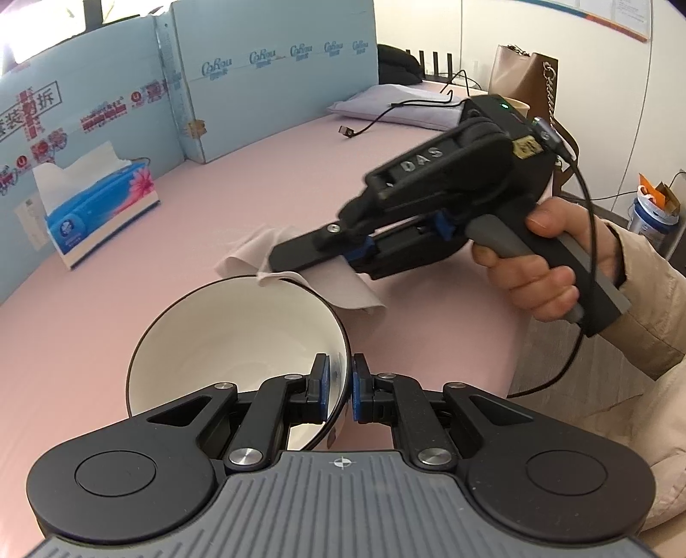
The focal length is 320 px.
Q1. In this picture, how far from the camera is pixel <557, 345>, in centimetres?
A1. 94.7

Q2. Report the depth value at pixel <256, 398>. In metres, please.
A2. 0.082

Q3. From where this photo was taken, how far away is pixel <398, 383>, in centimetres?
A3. 9.3

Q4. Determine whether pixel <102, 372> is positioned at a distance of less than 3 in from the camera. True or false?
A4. False.

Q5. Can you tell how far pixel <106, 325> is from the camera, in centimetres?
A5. 21.6

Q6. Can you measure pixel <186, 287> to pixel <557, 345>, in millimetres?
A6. 1162

